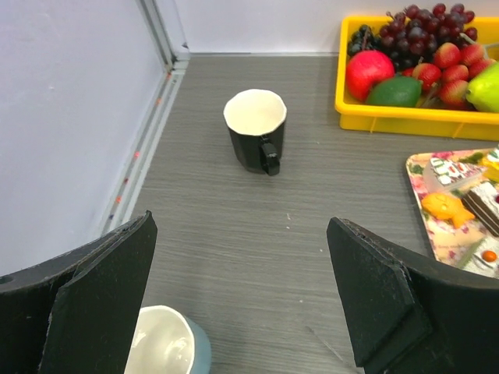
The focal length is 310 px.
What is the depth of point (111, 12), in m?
0.508
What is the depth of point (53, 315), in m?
0.069
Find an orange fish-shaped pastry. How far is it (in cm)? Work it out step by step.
Location: (444, 206)
Edge pixels: (442, 220), (453, 197)
Apparent span = √((453 - 442)² + (220 - 197)²) = 25 px
Actual span ≈ 3.5 cm
Depth = focal length · actual span / apparent span = 310 · 3.5 / 25 = 43.4 cm
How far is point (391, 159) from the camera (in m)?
0.473
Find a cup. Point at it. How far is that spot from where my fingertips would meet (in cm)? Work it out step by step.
Where the fingertips would meet: pixel (243, 226), depth ≈ 14.9 cm
Cup: pixel (255, 113), depth ≈ 43.8 cm
Forward = object depth - fingertip depth = 43.8 - 14.9 = 28.9 cm
Right of the fingertips ≈ 1.1 cm
Down from the fingertips ≈ -12.6 cm
Total distance = √(forward² + right² + down²) = √(28.9² + 1.1² + (-12.6)²) = 31.5 cm
